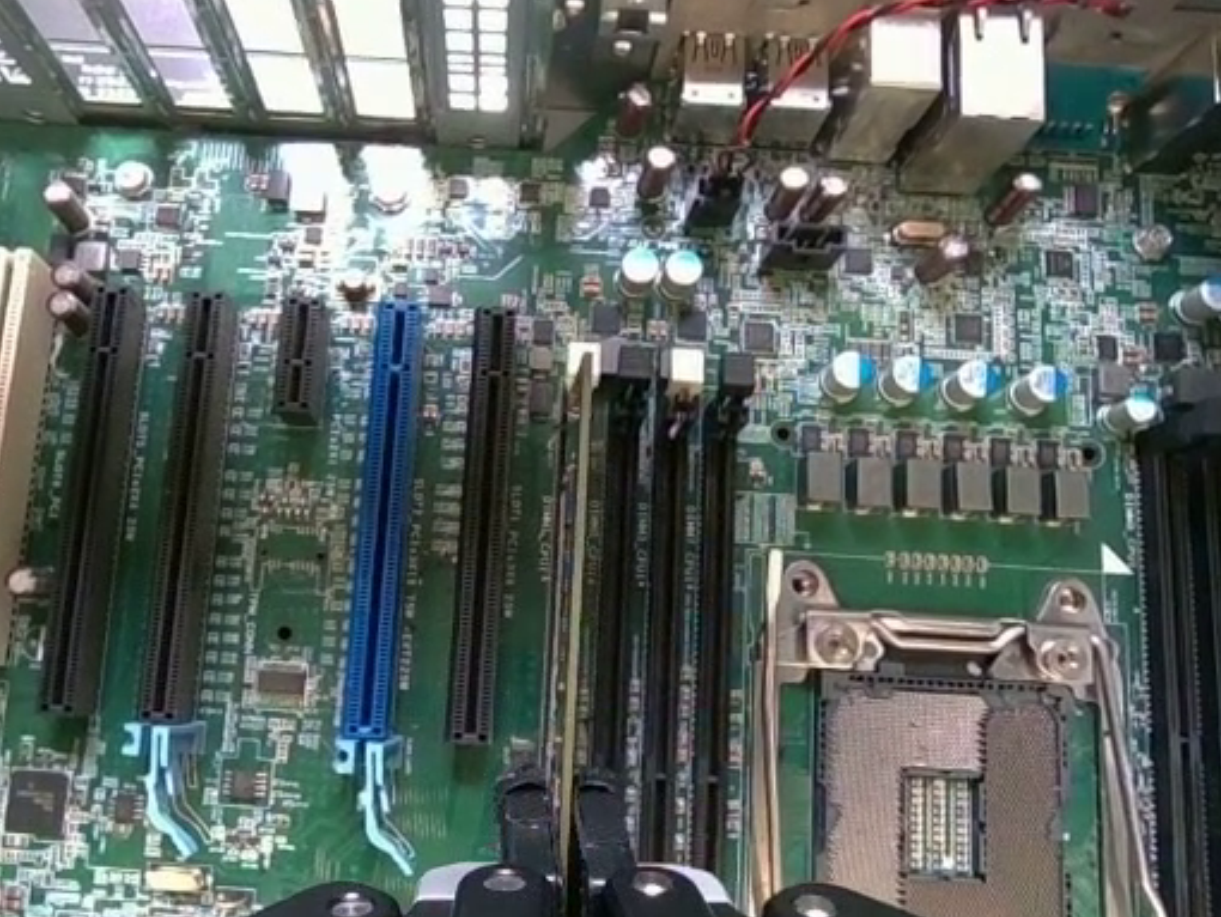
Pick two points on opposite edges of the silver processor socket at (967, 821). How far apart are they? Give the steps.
True size ≈ 5.0 cm
Endpoints: (814, 816), (1061, 825)
Size in pixels = √((1061 − 814)² + (825 − 816)²) = 247 px
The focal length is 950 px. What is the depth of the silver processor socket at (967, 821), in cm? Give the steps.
Depth = focal length × true size / size in pixels = 950 × 5.0 / 247 = 19.2 cm
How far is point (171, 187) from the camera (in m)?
0.213
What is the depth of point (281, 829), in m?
0.191
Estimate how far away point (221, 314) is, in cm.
19.7
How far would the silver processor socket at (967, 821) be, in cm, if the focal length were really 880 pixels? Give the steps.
Depth = focal length × true size / size in pixels = 880 × 5.0 / 247 = 17.8 cm
